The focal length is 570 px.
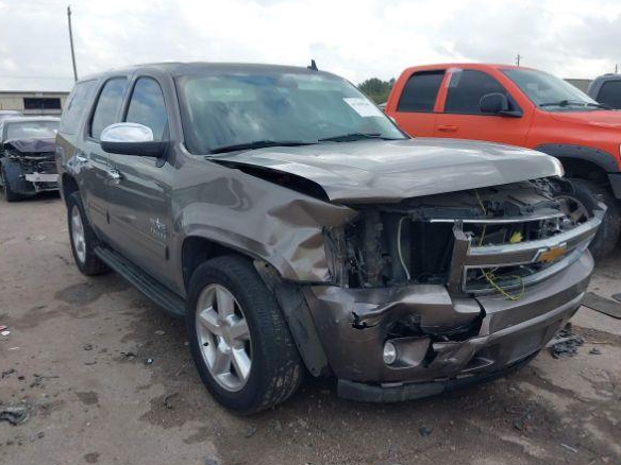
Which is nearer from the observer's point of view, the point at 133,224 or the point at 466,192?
the point at 466,192

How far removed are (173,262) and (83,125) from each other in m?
2.37

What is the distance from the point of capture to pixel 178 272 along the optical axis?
3354 mm

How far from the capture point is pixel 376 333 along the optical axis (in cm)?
237

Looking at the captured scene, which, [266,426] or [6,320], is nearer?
[266,426]

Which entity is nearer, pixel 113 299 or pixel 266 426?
pixel 266 426

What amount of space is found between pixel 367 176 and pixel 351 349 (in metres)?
0.76

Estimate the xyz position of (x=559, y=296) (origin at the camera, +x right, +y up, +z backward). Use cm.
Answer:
(121, -31, -276)

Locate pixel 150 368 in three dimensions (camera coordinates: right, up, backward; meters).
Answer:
(-1.00, -0.86, -3.58)

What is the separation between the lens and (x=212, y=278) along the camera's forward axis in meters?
2.88

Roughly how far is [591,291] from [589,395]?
76.7 inches

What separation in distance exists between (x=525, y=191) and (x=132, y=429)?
2.40 m

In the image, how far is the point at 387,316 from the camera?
2359 millimetres

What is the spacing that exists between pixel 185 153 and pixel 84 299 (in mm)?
2348

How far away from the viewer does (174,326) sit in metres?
4.23

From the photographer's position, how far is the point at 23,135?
1092 cm

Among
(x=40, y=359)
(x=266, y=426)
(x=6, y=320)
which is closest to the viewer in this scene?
(x=266, y=426)

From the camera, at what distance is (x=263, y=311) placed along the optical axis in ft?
8.49

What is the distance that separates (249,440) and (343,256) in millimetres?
1074

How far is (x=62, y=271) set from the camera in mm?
5796

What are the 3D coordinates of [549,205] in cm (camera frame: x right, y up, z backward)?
(125, 14, -297)

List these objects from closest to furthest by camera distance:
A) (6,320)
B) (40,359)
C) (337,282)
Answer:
(337,282) → (40,359) → (6,320)

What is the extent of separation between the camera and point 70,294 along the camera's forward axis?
5.07 metres
